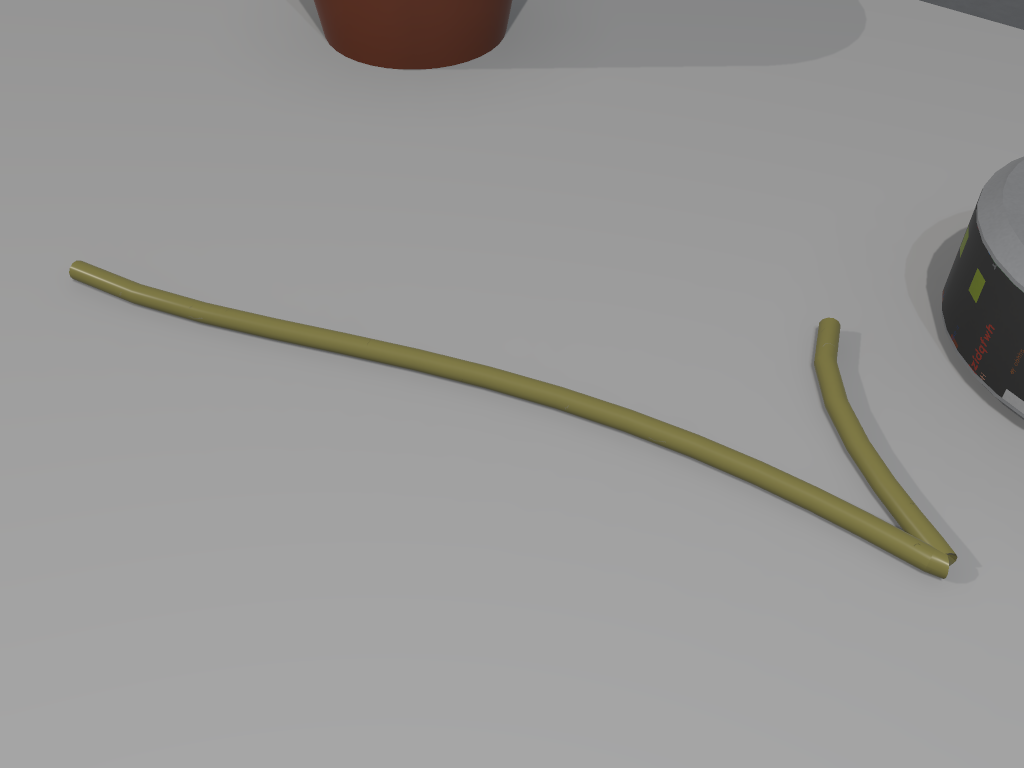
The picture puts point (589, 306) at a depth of 0.252 metres.
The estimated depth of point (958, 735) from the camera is 0.172 metres.
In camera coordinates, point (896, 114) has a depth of 0.322 metres.
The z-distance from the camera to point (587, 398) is 0.221 metres.
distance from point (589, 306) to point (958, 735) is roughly 0.125 metres
